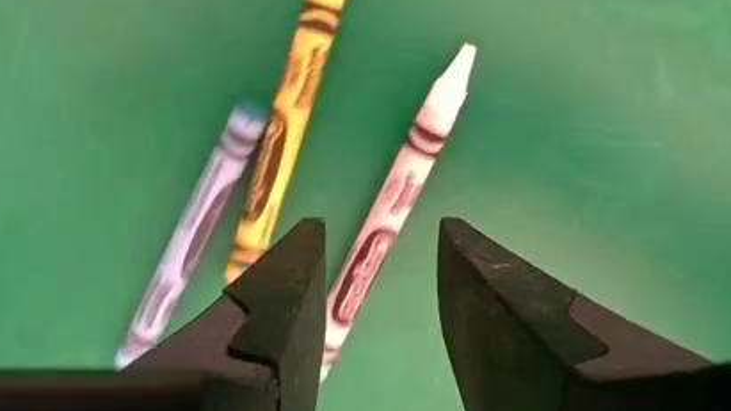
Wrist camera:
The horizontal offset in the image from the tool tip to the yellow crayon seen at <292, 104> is 2 centimeters to the left.
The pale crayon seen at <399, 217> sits 3 centimeters from the gripper's fingertips.
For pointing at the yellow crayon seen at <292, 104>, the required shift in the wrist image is up.
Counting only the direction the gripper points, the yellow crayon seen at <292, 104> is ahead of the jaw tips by 3 centimeters.
